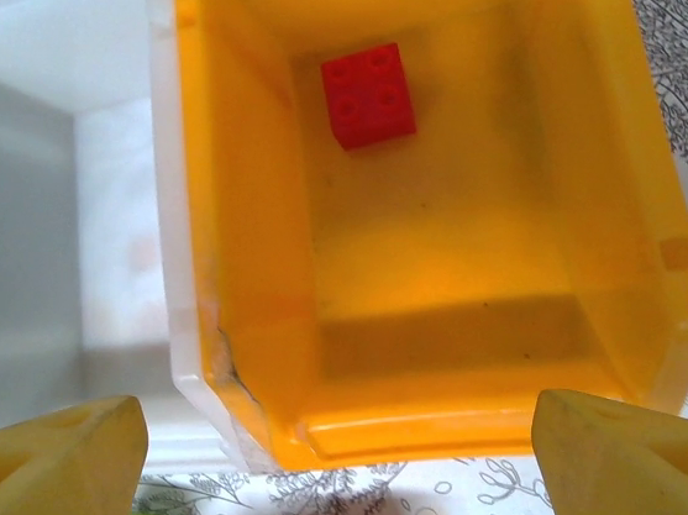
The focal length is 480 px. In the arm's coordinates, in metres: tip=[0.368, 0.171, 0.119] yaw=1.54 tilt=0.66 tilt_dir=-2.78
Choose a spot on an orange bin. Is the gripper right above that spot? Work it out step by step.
Orange bin: pixel (243, 245)
Going straight down, the gripper lands at: (410, 362)
Offset right in the picture ≈ -0.040 m
Offset up in the picture ≈ 0.040 m
Picture right, in the arm's axes = (cos(yaw), sin(yaw)) = (cos(1.54), sin(1.54)) = (0.031, 1.000)
Picture up, in the arm's axes = (-sin(yaw), cos(yaw)) = (-1.000, 0.031)
Move = offset right × picture right + offset up × picture up = -0.040 × (0.031, 1.000) + 0.040 × (-1.000, 0.031) = (-0.041, -0.039) m
Target = tip + move = (0.368, 0.171) + (-0.041, -0.039) = (0.327, 0.132) m
Distance to move = √((-0.041)² + (-0.039)²) = 0.057 m
Lined up (within 0.02 m)? 0.057 ≥ 0.02, so no
